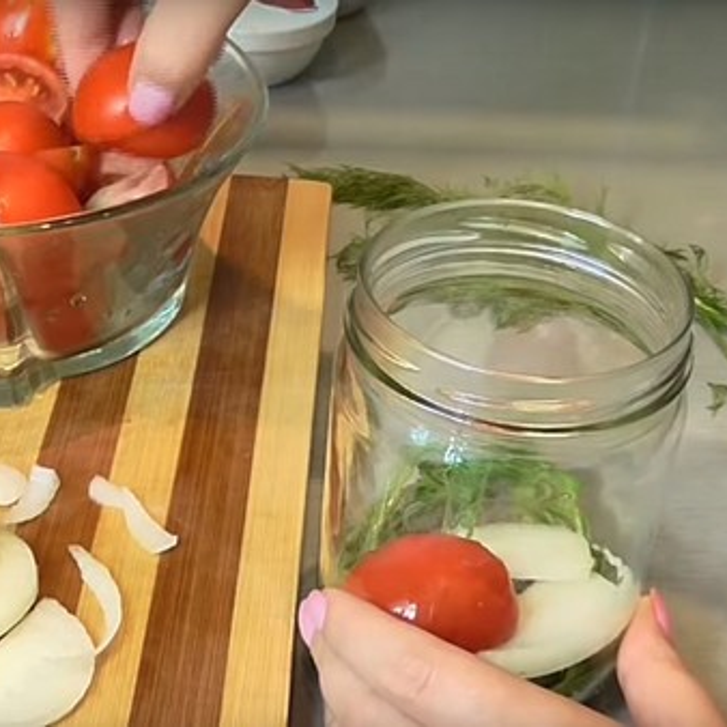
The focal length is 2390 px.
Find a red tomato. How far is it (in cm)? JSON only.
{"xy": [442, 588], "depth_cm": 55.2}
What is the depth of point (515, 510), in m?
0.591
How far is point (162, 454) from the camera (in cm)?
65.0
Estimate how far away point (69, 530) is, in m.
0.623
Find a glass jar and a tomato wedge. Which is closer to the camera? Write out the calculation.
Glass jar: at (515, 416), depth ≈ 56.4 cm
Tomato wedge: at (117, 121), depth ≈ 64.5 cm
Compare the depths: 56.4 < 64.5
Answer: glass jar
